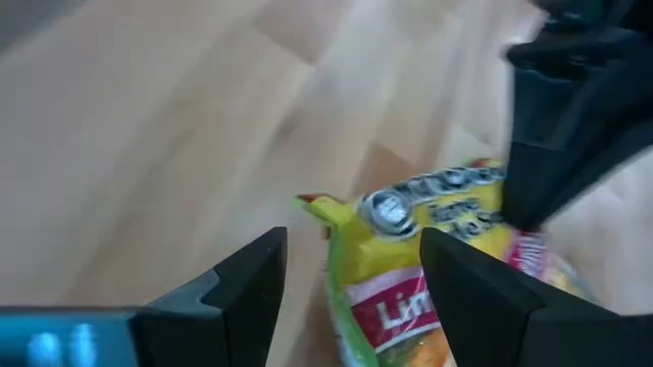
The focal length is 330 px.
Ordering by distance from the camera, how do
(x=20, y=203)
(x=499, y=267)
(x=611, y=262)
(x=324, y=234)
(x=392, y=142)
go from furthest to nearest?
(x=611, y=262) → (x=392, y=142) → (x=324, y=234) → (x=20, y=203) → (x=499, y=267)

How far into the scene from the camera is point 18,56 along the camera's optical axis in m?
0.11

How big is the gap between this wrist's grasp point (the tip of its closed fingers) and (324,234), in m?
0.03

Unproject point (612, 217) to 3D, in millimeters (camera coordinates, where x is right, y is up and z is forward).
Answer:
(214, -24, 246)

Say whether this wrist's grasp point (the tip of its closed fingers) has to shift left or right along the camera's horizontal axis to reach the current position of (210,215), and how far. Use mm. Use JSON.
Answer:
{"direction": "left", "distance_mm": 54}

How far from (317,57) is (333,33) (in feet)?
0.08

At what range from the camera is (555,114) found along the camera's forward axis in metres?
0.14

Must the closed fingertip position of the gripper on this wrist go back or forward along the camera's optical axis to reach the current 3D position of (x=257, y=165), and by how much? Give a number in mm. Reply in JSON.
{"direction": "forward", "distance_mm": 28}

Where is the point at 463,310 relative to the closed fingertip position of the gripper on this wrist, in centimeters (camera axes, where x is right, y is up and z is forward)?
(2.3, -1.1, -2.9)

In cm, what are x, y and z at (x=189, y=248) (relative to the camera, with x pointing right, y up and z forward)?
(-4.9, -2.2, 11.6)

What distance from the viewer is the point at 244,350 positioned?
6.7 cm

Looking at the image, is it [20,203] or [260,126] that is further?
[260,126]

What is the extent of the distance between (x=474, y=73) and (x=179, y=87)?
19.8 centimetres

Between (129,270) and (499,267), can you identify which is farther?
(129,270)

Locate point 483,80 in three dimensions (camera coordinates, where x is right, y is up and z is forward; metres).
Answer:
(0.111, 0.077, 0.237)

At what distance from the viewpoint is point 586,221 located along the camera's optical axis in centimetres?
22.9

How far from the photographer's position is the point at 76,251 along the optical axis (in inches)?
3.99

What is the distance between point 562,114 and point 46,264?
19.4 cm

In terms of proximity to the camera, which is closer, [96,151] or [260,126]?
[96,151]

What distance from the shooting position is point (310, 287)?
0.423 feet

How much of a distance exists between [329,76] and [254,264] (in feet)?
0.41

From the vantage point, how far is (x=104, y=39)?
12.9cm

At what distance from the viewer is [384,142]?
0.569 ft

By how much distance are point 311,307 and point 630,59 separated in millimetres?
151

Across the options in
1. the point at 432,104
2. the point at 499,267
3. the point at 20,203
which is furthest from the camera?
the point at 432,104

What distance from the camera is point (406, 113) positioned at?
189mm

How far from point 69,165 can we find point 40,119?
0.02 meters
